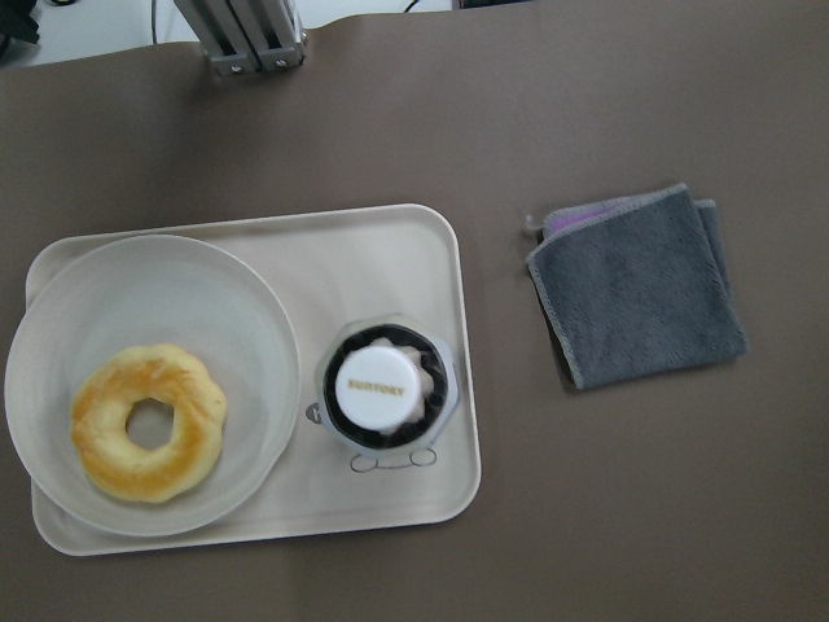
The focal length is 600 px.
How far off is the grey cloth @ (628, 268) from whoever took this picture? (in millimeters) Close to 422 millimeters.
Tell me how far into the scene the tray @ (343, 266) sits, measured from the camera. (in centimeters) It's 43.3 centimeters away.
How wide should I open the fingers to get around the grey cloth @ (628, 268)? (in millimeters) 131 millimeters, roughly.
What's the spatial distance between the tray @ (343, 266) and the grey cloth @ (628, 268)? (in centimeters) Somewhere around 20.2 centimeters.
